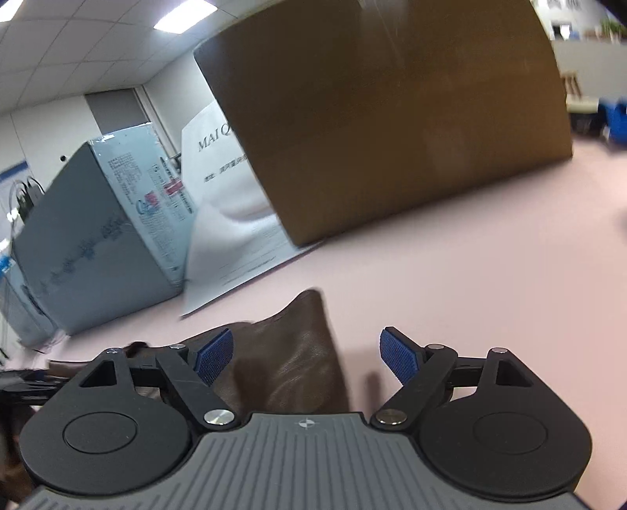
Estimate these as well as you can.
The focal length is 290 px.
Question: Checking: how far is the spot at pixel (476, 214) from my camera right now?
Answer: Looks like 25.4cm.

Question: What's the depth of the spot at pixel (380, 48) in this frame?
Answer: Roughly 23.2cm.

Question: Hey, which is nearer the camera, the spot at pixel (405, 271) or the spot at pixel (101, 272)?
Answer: The spot at pixel (405, 271), I think.

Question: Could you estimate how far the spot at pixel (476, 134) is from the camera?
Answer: Looks like 26.1cm.

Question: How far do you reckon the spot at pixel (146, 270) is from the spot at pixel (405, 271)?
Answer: roughly 36.7cm

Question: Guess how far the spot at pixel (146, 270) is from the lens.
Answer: Estimated at 40.1cm.

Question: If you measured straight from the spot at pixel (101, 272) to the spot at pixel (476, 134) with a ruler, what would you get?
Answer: I get 58.4cm.

